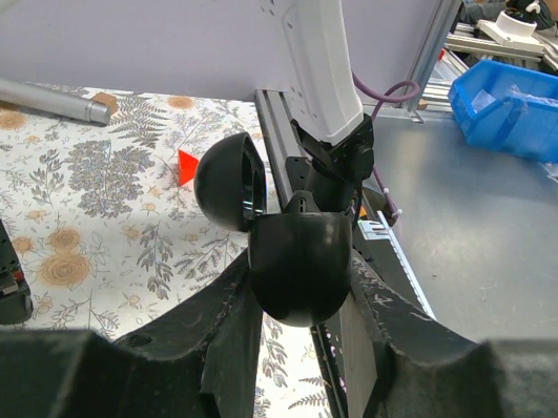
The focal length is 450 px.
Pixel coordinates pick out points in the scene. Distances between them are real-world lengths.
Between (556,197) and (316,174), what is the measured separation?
1.502 feet

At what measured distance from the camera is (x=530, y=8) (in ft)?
4.307

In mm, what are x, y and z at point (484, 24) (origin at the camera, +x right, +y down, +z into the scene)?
(610, -546, 1287)

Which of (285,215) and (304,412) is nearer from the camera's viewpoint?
(285,215)

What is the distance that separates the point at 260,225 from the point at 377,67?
2.595 feet

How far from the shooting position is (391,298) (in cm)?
9.9

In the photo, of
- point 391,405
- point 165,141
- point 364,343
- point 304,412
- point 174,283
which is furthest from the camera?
point 165,141

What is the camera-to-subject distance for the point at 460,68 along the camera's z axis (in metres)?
1.113

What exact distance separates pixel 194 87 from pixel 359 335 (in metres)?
0.748

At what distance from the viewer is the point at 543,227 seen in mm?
651

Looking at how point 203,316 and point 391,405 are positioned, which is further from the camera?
point 203,316

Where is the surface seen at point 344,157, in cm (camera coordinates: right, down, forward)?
(7.0, -5.5, 47.8)

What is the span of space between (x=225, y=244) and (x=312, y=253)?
428mm

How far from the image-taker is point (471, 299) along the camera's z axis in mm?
515

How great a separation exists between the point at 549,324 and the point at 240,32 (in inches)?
24.07

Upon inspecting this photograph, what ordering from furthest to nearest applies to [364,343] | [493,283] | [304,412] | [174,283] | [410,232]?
[410,232], [493,283], [174,283], [304,412], [364,343]

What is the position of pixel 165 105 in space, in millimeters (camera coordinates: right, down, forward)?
(-177, -163, 719)

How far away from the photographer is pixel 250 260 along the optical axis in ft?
0.334

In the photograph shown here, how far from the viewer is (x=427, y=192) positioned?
663mm

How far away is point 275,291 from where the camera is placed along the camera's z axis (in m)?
0.098

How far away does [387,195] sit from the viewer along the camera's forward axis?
24.49 inches

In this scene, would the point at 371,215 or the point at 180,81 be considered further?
the point at 180,81

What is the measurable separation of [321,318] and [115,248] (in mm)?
424
